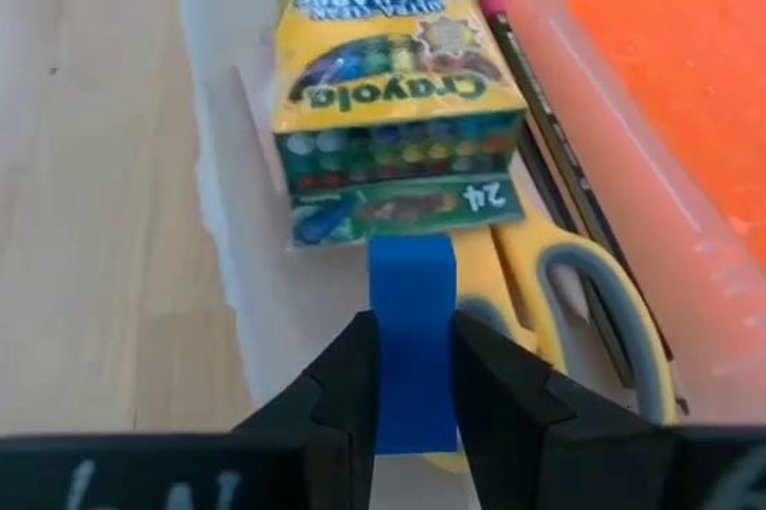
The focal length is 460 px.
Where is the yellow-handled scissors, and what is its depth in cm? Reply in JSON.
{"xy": [529, 245], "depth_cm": 14.3}
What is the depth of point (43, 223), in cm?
16.3
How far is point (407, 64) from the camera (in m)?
0.138
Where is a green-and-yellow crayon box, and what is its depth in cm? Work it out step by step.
Position in the image: (400, 105)
Opposite edges: (277, 101), (522, 101)
Size in pixels = 522 − 277 = 245 px
Real size ≈ 7.1 cm
Distance = focal length × real size / size in pixels = 460 × 7.1 / 245 = 13.3 cm
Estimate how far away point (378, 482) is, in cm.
12.7
